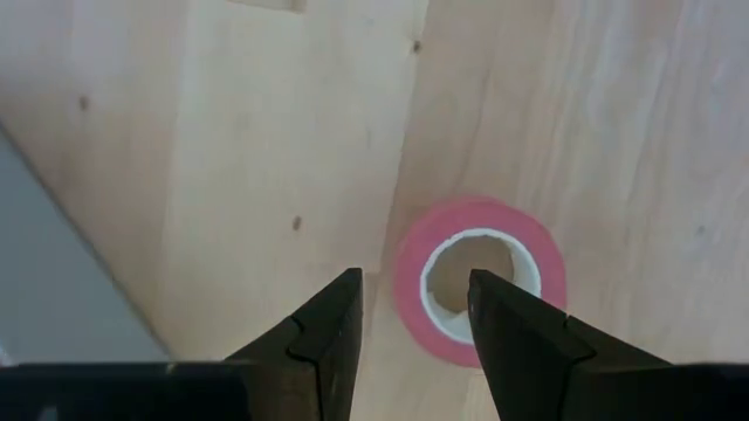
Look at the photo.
How should I move, left or right, to get my gripper in line with the red tape roll located at (541, 243)?
Right
